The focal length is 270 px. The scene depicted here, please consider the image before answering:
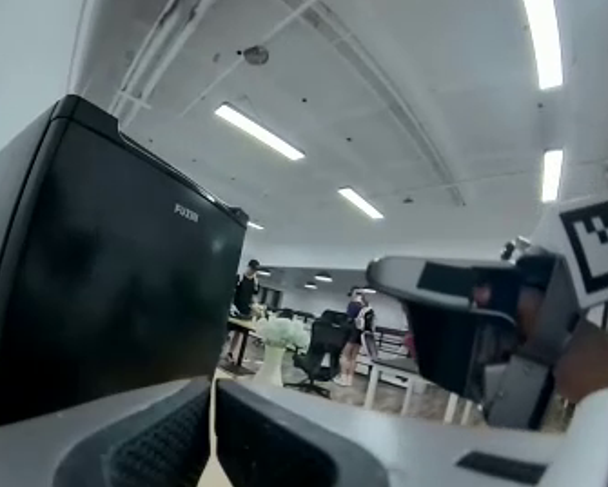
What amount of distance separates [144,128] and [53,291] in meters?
4.914

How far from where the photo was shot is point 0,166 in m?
0.255

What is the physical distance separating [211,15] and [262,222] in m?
4.126

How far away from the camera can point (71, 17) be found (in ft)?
2.253

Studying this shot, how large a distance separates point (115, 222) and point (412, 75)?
3.356m

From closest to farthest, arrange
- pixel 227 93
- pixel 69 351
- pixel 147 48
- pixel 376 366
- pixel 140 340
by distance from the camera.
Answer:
pixel 69 351
pixel 140 340
pixel 147 48
pixel 376 366
pixel 227 93

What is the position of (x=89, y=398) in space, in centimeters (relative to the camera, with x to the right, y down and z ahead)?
(-24.3, 19.5, 23.4)

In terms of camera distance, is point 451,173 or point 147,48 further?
point 451,173

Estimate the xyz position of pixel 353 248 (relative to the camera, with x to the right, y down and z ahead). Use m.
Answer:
(0.984, 0.090, 5.711)

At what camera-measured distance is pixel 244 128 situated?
112.02 inches

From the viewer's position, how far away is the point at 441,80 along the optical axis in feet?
9.173

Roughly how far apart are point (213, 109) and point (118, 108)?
1.508m

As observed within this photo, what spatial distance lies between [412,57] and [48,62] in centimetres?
304.4

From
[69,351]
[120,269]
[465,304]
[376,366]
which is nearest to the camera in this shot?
[465,304]

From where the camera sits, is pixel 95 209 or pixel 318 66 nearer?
pixel 95 209

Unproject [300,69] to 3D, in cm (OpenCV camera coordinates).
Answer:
(5.9, -199.2, 294.3)

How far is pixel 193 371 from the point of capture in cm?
42.9

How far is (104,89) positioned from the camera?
8.785ft

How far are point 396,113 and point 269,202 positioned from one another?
10.909 feet

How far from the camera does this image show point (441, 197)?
17.525 feet

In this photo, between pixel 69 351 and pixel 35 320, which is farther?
pixel 69 351

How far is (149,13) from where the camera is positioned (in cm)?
196.5

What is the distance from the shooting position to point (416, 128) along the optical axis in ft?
11.092
